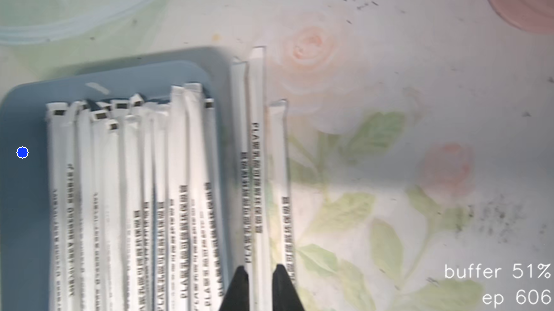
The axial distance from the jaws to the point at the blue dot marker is 107 mm.
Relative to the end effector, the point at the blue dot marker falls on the left.
